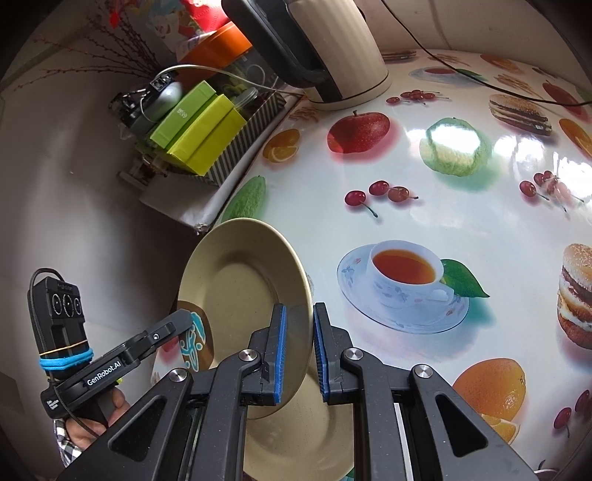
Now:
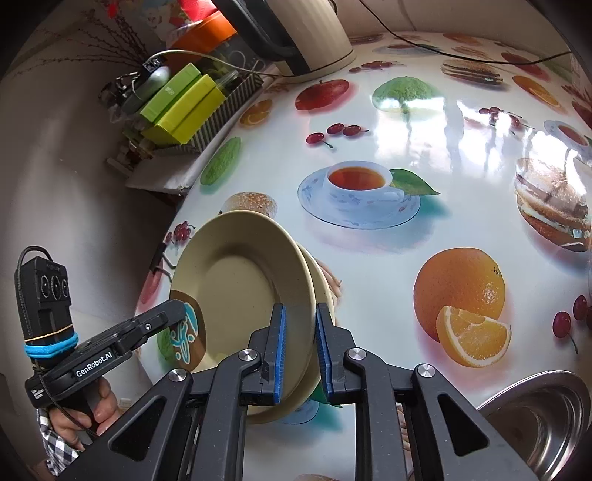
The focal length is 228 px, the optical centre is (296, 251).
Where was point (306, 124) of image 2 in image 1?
[342, 174]
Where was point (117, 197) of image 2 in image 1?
[132, 211]
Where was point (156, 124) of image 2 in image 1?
[168, 152]
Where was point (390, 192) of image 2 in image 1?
[440, 290]
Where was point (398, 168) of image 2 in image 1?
[450, 259]
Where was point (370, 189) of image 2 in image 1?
[419, 283]
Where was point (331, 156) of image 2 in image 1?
[375, 228]
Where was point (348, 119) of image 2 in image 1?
[393, 177]
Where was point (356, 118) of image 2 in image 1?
[402, 177]
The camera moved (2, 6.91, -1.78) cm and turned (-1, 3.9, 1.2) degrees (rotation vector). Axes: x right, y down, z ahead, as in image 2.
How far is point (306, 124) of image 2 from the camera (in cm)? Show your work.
Match in image 1: (342, 174)
Lens distortion: too large to triangulate
Depth by eye ≈ 24.6 cm
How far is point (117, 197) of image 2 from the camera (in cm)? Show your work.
Match in image 1: (132, 211)
Lens distortion: too large to triangulate
Depth by eye ≈ 75.1 cm
